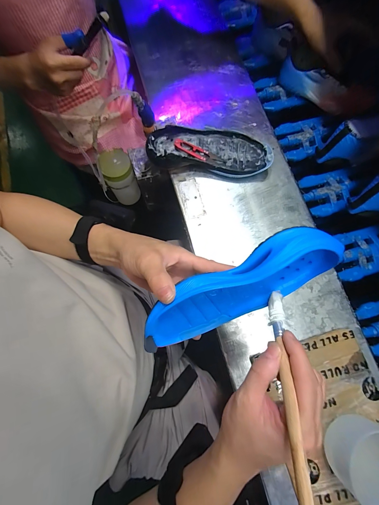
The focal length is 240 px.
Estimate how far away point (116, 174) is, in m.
0.555
